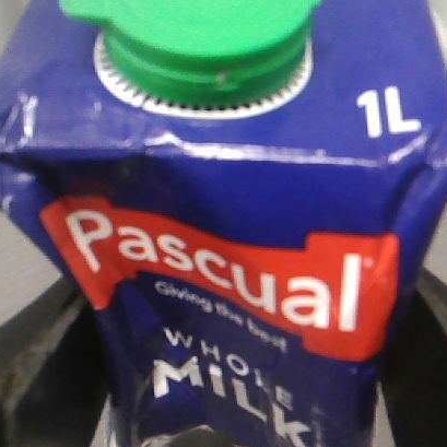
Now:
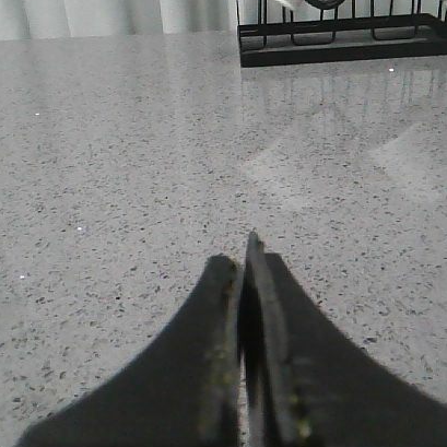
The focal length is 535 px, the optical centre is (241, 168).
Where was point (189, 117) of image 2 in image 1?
out of view
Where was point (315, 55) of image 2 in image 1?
hidden
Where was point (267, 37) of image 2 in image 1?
hidden
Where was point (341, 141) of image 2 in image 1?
out of view
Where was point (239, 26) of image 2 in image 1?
hidden
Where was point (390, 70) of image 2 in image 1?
hidden
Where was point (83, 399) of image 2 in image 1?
on the gripper
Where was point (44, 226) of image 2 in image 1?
out of view
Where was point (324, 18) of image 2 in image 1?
hidden
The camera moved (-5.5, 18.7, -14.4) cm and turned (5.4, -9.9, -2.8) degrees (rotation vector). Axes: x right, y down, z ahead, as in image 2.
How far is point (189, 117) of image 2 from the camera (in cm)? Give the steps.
Same point in image 1: out of view, so can't triangulate
Depth ≈ 41.7 cm
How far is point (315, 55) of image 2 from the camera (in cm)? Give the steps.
Same point in image 1: hidden, so can't triangulate
Depth ≈ 53.0 cm
